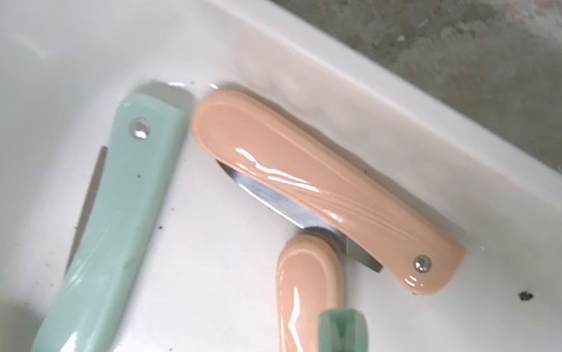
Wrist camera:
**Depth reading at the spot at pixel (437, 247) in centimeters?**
14.1 centimeters

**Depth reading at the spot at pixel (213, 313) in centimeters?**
15.4 centimeters

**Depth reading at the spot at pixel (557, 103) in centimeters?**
14.6 centimeters

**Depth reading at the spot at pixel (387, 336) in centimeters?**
14.8 centimeters

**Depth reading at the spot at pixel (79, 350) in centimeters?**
15.4 centimeters

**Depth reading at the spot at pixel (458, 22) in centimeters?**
15.0 centimeters

